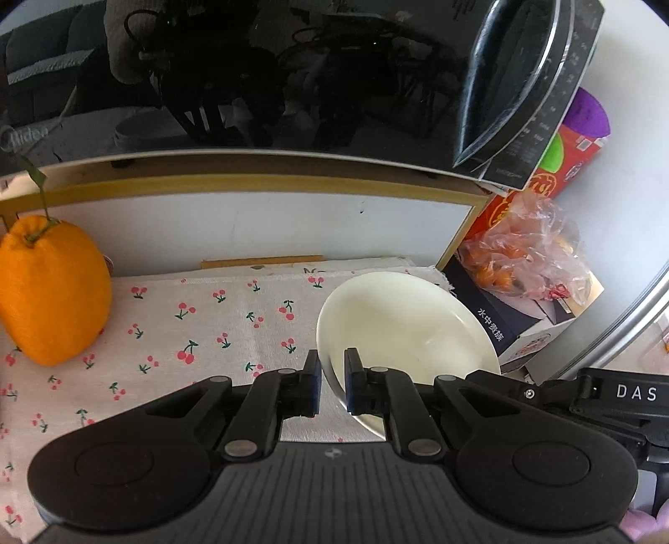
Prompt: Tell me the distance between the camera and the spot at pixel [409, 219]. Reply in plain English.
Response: Close to 31.7 centimeters.

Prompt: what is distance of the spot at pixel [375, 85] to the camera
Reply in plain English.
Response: Roughly 15.6 centimeters.

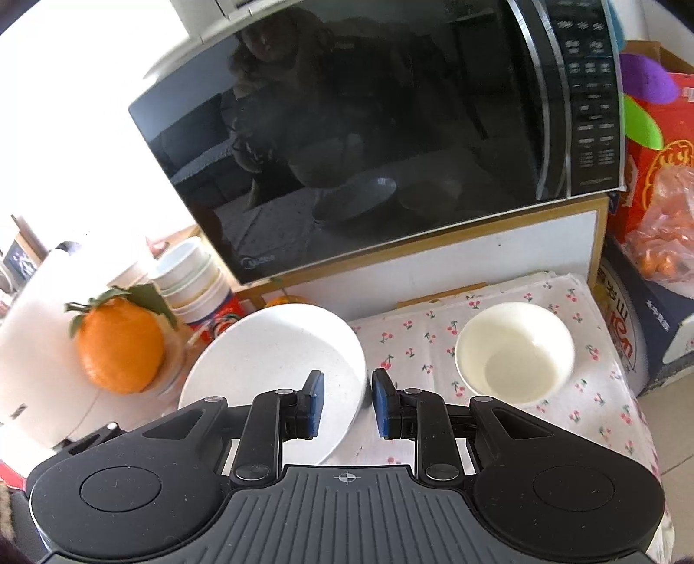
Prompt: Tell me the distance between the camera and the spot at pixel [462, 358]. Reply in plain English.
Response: Close to 28.8 centimeters.

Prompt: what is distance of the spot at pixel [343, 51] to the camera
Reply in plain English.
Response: Roughly 18.9 centimeters.

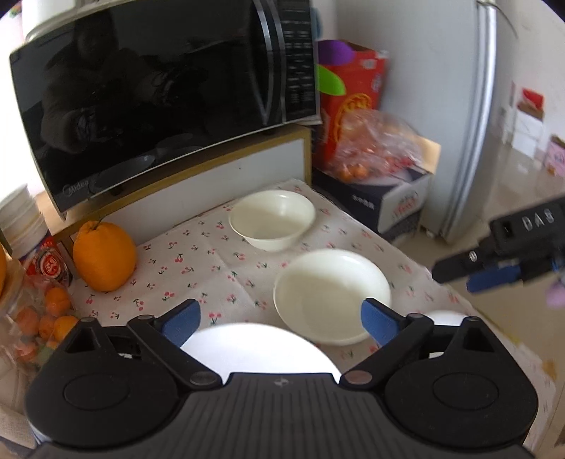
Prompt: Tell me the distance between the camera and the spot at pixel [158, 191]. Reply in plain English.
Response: Close to 38.3 centimeters.

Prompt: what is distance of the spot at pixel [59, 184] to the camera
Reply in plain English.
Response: Roughly 24.0 centimeters.

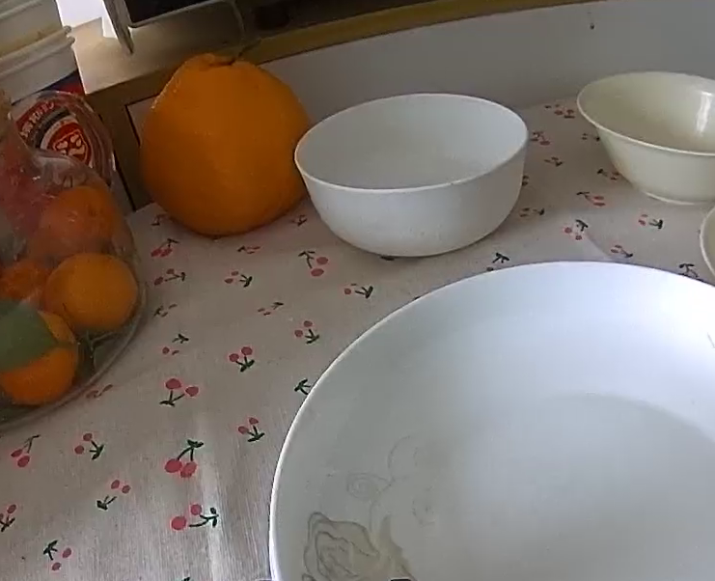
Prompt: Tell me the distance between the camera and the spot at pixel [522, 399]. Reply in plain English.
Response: Close to 21.7 centimeters.

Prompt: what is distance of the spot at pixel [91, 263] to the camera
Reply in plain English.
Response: Roughly 31.1 centimeters.

